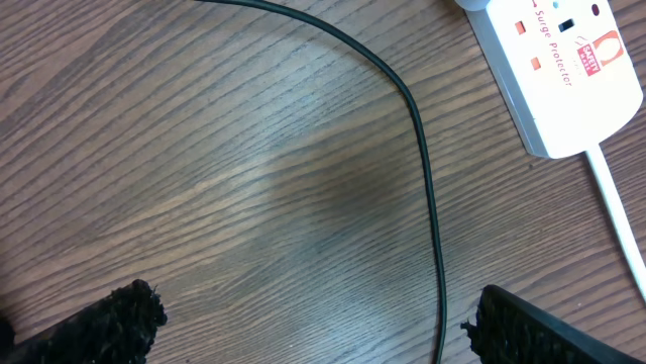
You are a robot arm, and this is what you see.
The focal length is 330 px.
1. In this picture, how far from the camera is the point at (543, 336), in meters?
About 0.069 m
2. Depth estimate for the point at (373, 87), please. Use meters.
About 0.216 m
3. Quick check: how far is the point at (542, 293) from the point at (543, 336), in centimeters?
About 21.1 cm
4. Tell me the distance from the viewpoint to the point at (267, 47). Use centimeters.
About 21.4 cm
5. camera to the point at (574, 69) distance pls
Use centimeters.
About 18.6 cm
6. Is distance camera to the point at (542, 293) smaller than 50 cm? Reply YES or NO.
YES
